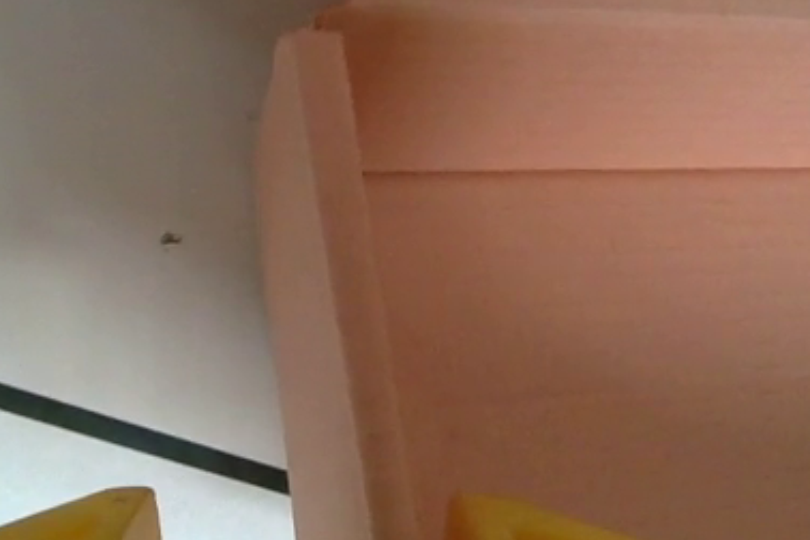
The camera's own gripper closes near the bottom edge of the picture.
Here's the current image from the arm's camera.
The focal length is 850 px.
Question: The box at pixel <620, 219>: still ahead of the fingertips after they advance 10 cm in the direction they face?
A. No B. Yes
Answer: A

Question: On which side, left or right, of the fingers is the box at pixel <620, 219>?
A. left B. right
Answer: B

